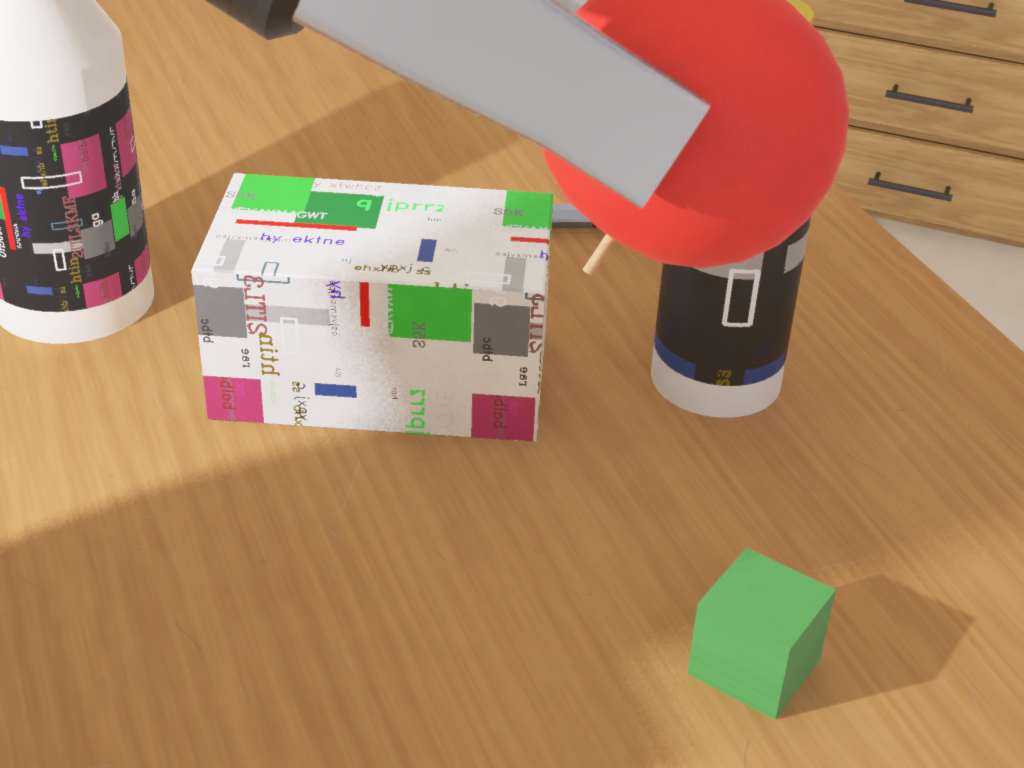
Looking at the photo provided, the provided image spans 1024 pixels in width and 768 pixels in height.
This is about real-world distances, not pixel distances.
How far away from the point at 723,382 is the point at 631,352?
54 mm

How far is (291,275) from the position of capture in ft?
1.710

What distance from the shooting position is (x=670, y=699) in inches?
18.13

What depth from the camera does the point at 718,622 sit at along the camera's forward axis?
44.9 cm

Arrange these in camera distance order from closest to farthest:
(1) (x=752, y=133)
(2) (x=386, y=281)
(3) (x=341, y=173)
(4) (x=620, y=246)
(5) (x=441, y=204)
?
(1) (x=752, y=133), (2) (x=386, y=281), (5) (x=441, y=204), (4) (x=620, y=246), (3) (x=341, y=173)

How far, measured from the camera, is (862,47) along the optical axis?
2242mm

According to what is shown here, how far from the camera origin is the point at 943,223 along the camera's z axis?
235.1cm

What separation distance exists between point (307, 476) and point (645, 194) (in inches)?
11.05

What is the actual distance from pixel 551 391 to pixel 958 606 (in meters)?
0.173

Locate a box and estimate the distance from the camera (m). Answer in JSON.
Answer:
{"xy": [375, 306], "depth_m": 0.526}

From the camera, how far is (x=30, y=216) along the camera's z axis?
1.847ft

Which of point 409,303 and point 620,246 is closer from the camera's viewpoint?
point 409,303

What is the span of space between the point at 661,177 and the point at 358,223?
28.0cm

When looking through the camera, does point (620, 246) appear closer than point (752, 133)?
No

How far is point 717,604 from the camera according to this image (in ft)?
1.478

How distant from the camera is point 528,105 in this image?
0.276 metres

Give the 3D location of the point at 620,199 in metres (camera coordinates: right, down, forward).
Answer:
(0.022, -0.037, 0.302)

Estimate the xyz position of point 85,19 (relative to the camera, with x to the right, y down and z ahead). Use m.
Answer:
(-0.153, -0.131, 0.542)
